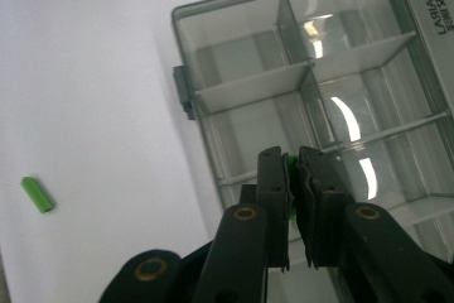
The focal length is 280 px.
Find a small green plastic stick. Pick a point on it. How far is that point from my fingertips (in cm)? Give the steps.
Where the fingertips would meet: pixel (288, 167), depth ≈ 11.2 cm
Small green plastic stick: pixel (30, 184), depth ≈ 16.9 cm
Ahead = object depth - fingertip depth = 16.9 - 11.2 = 5.7 cm
Right of the fingertips ≈ -15.5 cm
Down from the fingertips ≈ 1.4 cm
Total distance = sqrt(ahead^2 + right^2 + down^2) = sqrt(5.7^2 + (-15.5)^2 + 1.4^2) = 16.6 cm
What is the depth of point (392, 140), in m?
0.187
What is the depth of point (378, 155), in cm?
18.5
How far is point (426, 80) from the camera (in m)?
0.156
